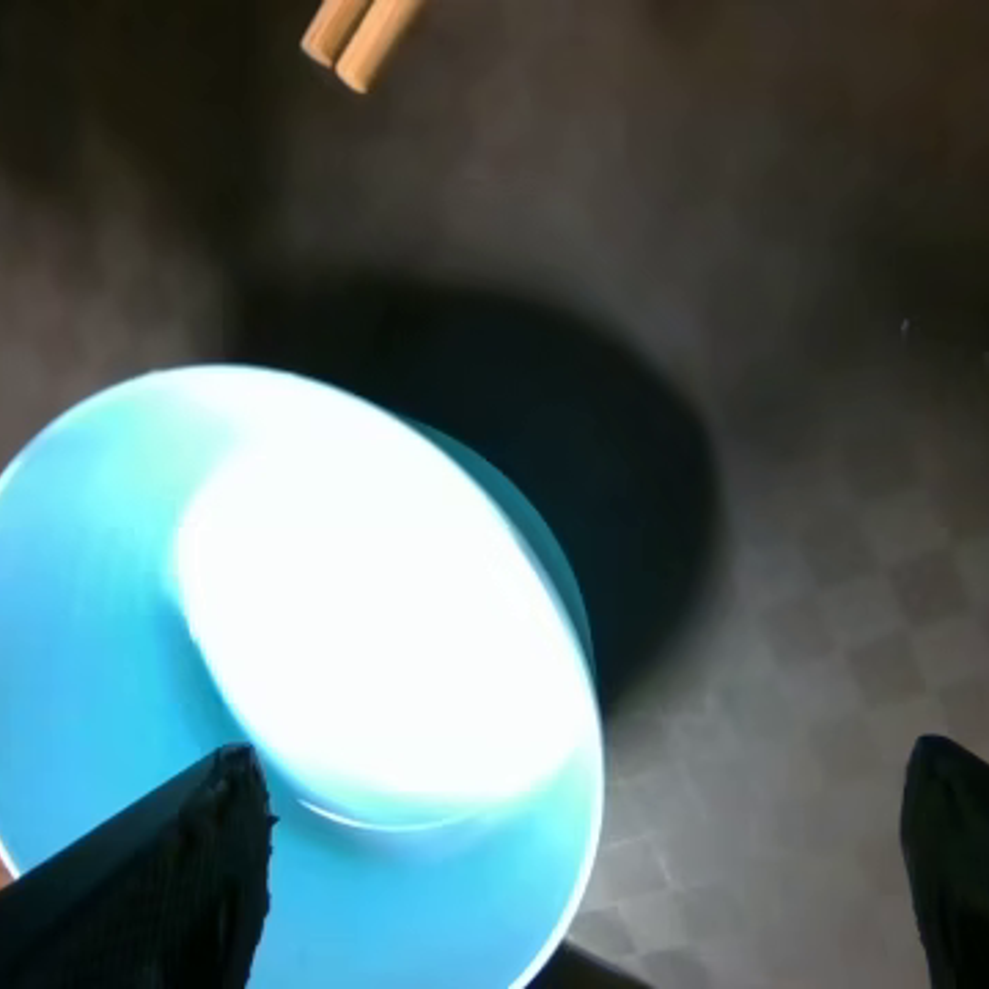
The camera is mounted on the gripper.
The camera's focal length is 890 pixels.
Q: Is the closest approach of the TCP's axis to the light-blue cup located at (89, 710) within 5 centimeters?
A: no
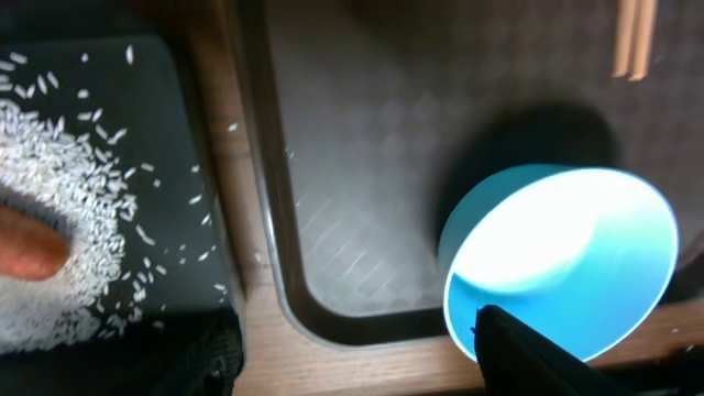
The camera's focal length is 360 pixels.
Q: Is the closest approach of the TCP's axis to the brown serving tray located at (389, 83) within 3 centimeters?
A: no
